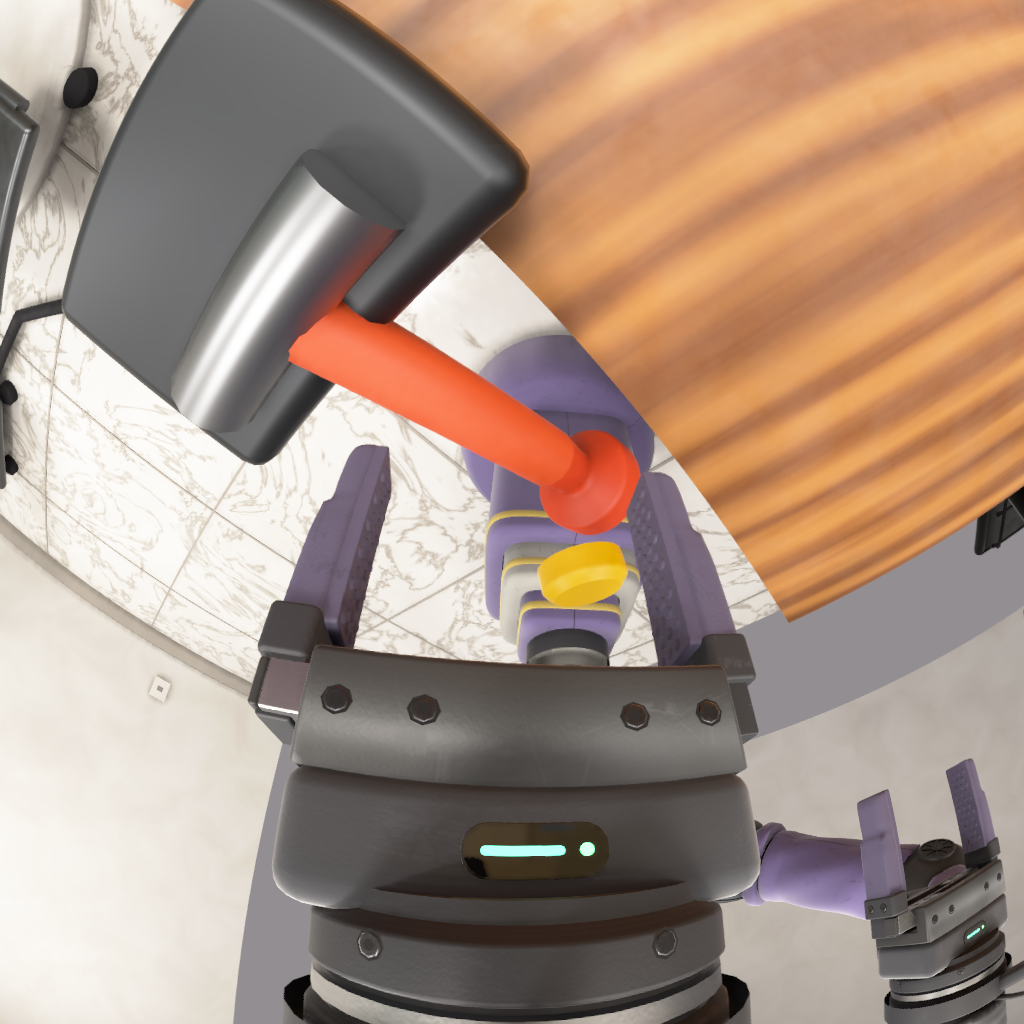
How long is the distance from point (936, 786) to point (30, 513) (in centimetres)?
545.1

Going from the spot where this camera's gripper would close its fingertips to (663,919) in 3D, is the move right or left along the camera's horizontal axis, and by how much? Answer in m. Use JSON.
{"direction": "right", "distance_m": 0.017}

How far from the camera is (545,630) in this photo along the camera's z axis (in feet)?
2.05

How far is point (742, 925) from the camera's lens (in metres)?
2.02

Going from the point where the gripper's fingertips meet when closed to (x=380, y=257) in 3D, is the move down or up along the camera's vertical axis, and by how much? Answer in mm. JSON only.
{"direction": "up", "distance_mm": 63}

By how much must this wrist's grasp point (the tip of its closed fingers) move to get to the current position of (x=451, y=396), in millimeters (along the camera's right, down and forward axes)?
(-22, -31, 27)

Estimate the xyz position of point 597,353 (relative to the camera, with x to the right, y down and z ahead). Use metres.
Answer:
(0.041, -0.076, 0.212)

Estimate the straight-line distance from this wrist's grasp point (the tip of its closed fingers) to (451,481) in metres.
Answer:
1.17

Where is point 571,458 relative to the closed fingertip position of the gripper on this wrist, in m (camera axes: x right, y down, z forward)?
(0.026, -0.015, 0.078)

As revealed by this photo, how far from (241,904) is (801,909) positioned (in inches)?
135.05

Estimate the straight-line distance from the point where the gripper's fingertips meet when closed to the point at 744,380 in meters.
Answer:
0.16

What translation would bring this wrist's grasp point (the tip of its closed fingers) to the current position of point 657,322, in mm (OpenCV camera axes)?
(67, -79, 69)

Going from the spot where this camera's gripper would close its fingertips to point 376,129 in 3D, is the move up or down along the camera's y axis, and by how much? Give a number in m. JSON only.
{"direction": "up", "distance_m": 0.090}

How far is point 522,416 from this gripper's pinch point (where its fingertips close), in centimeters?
6.1

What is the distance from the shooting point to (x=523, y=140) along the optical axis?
0.14m

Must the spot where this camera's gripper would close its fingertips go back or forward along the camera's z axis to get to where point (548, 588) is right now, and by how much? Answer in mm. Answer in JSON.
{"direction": "forward", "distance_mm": 49}

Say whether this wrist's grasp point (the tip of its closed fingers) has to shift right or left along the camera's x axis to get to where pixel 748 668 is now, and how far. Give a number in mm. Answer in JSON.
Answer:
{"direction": "right", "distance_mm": 47}

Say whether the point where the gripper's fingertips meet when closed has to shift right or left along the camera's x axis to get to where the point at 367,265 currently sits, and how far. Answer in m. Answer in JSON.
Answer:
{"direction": "left", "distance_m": 0.040}

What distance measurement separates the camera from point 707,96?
123mm

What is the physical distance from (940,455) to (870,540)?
9.0 centimetres
